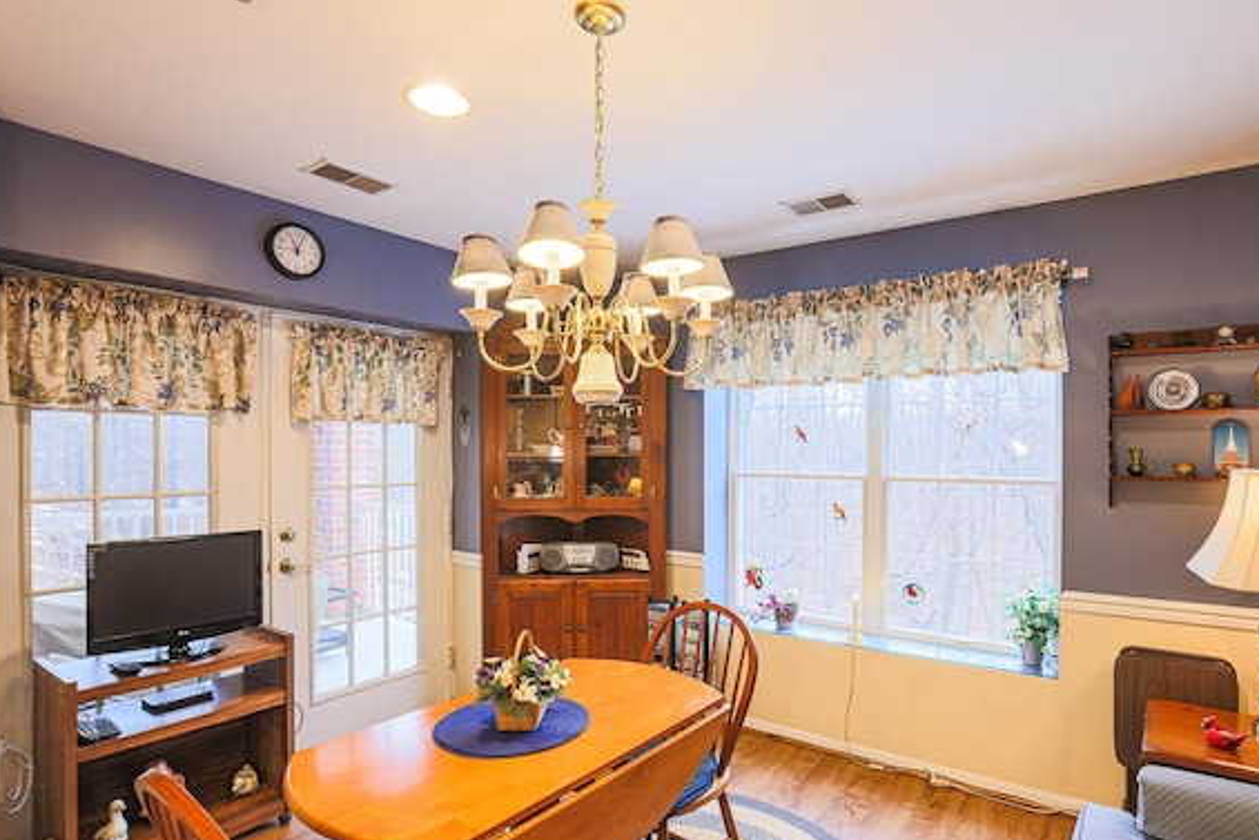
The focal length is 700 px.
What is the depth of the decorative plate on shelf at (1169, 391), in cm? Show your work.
Opposite edges: (1146, 390), (1200, 390)
True size ≈ 19.6 cm
Size in the image = 1200 − 1146 = 54 px
Depth = focal length × true size / size in the image = 700 × 19.6 / 54 = 254.1 cm
